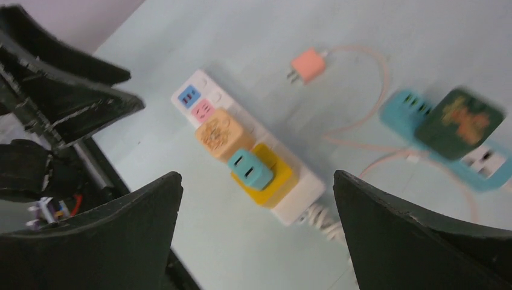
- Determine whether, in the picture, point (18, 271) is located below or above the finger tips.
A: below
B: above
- A
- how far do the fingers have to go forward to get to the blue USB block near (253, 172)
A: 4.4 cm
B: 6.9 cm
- B
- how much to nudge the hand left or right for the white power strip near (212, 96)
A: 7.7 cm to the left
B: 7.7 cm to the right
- A
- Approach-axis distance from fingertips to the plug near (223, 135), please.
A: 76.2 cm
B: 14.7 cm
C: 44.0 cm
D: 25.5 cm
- B
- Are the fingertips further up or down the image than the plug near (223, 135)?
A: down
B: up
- A
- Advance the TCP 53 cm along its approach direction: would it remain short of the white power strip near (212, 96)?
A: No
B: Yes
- A
